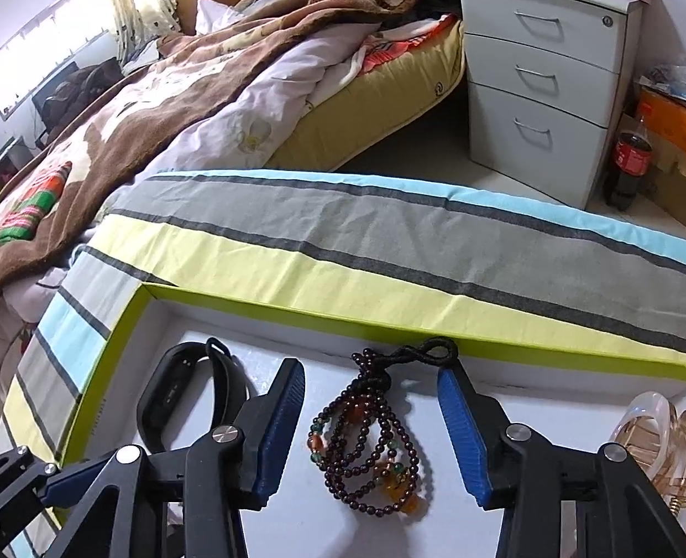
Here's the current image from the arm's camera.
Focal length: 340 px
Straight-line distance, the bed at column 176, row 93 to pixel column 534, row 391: 93.7 cm.
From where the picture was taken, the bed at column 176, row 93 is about 70.6 cm away.
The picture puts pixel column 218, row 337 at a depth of 16.9 cm.
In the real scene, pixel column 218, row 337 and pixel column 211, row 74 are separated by 84.8 cm, point to point.
